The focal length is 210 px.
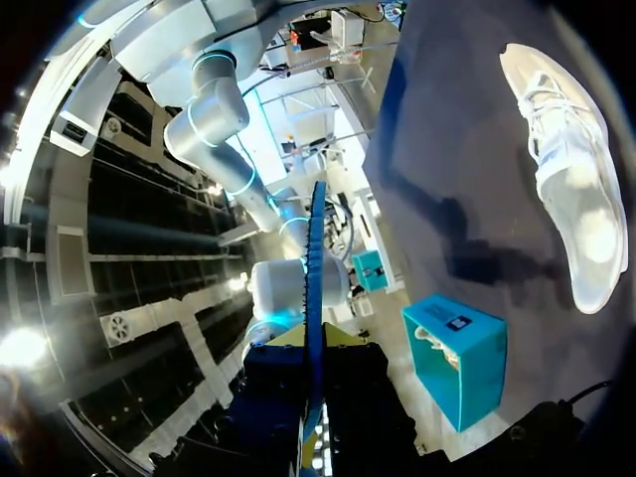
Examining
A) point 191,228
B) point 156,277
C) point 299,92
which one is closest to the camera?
point 299,92

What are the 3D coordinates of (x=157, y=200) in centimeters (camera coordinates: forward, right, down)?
(374.0, -363.0, -99.1)

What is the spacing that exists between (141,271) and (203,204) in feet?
9.990

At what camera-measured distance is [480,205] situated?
1.019ft

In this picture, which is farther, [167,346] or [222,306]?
[222,306]

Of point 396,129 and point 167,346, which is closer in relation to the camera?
point 396,129

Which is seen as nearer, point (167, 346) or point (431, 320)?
point (431, 320)

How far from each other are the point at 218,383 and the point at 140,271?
11.595ft

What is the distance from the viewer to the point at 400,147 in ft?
1.776

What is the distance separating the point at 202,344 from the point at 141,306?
202.9 cm

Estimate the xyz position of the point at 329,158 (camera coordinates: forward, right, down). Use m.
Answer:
(4.054, 0.273, -1.739)

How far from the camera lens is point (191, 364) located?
370.3 cm

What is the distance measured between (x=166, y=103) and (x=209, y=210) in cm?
620.7

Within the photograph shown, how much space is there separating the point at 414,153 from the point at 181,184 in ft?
18.696

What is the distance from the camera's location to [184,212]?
4.719 m

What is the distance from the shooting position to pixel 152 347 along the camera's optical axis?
2.836m

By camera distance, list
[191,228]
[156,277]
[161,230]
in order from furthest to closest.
[191,228]
[161,230]
[156,277]

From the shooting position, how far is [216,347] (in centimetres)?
479.7

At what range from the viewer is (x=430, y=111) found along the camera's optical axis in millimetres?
336

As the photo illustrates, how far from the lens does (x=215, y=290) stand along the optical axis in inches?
217.97

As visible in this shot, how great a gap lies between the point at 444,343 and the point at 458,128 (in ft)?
1.422

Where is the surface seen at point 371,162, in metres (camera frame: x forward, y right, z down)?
(0.847, 0.240, -0.353)

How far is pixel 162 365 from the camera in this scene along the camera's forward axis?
2.888m
